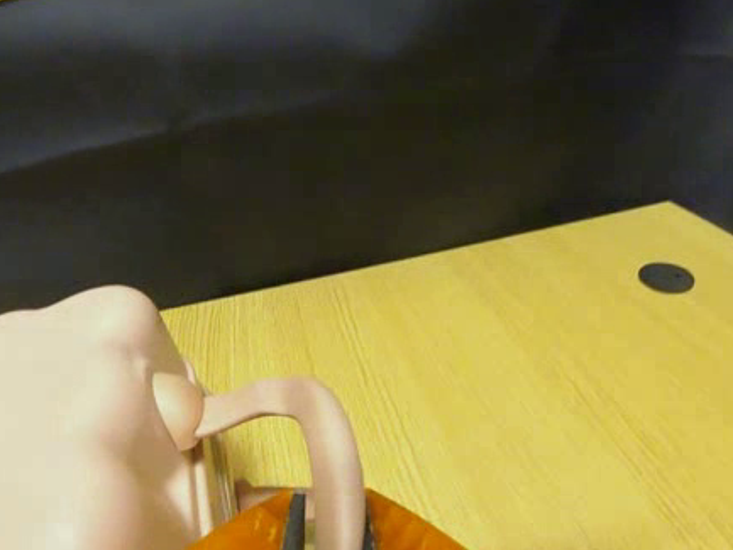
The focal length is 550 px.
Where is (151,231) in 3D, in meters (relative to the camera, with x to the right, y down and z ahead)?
(-0.162, -0.038, 0.381)

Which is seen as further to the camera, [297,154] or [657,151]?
[657,151]

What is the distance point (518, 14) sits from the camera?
37.7cm

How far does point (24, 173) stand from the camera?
325mm

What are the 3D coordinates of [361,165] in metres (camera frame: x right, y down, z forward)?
(-0.003, -0.096, 0.407)

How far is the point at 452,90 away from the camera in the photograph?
1.298 feet

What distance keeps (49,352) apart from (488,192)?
0.386 metres

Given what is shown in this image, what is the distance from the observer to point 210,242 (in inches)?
15.80

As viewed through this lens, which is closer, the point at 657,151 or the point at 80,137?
the point at 80,137

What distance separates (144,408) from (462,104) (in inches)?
14.12

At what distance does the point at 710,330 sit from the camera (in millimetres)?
328

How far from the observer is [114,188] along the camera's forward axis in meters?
0.354

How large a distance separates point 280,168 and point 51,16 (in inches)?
8.43

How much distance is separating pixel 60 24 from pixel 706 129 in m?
0.629

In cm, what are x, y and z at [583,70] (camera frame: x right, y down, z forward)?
(19.6, -20.6, 42.1)

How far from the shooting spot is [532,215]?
485mm

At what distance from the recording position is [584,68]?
1.381 feet

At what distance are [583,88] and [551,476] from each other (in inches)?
14.60

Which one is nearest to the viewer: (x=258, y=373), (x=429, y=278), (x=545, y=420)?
(x=545, y=420)

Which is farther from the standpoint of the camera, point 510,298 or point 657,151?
point 657,151

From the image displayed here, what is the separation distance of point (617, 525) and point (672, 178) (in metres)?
0.455

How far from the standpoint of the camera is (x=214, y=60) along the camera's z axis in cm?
33.1

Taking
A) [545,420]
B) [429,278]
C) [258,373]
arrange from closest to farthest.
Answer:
[545,420] → [258,373] → [429,278]
